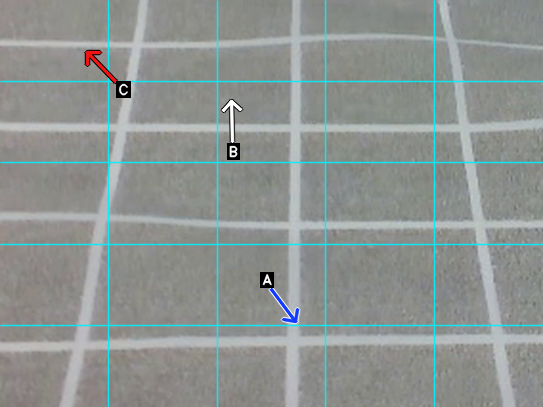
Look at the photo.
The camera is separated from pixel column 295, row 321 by 27.4 cm.
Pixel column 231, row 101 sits 33.8 cm from the camera.
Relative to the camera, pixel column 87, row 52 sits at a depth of 36.3 cm.
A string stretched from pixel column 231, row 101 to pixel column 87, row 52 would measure 5.4 cm.
